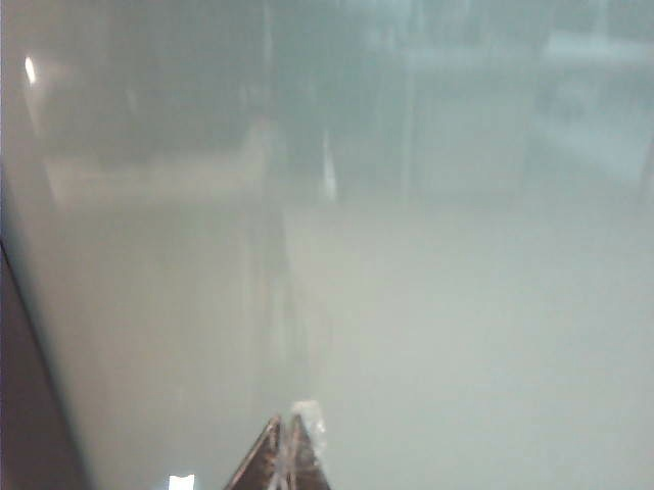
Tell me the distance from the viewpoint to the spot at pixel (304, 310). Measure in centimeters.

28.2

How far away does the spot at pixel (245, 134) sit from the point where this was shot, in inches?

9.3

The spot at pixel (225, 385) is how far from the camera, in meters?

0.304

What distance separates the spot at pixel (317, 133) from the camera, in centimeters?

23.8

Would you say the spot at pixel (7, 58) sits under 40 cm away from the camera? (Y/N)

Y

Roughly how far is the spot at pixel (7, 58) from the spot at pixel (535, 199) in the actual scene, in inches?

10.9

